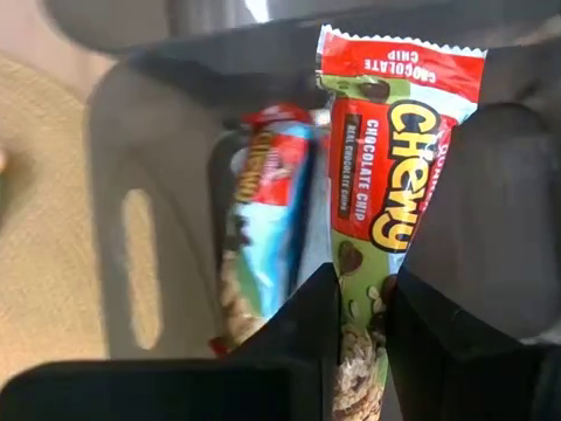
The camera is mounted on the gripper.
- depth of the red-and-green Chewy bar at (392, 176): 0.08 m
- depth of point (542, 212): 0.18 m
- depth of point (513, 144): 0.18 m
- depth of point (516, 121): 0.18 m
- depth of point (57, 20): 0.22 m
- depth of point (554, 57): 0.18 m
